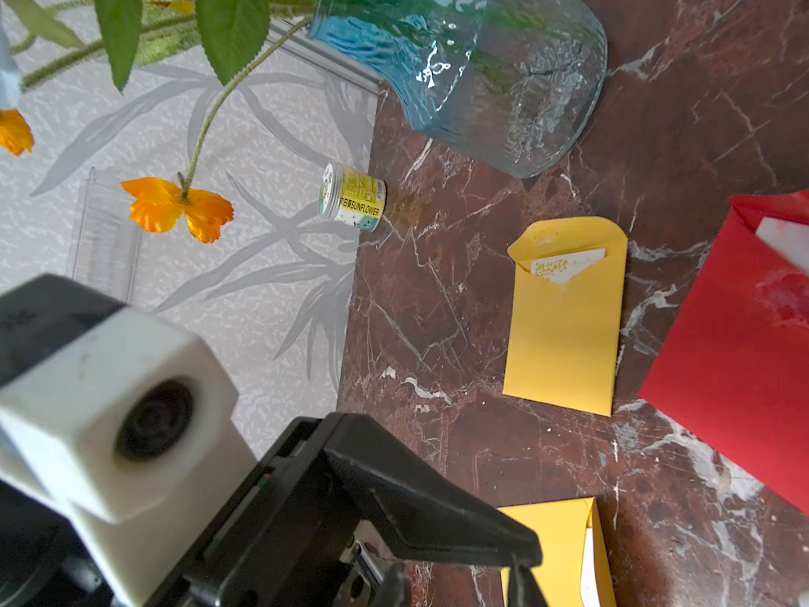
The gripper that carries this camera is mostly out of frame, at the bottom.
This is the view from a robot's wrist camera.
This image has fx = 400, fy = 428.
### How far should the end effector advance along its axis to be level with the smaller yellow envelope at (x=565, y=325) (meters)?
approx. 0.218 m

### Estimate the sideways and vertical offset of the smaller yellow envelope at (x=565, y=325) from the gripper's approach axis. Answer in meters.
0.080 m right and 0.032 m down

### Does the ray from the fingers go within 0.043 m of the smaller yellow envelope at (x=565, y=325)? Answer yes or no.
no

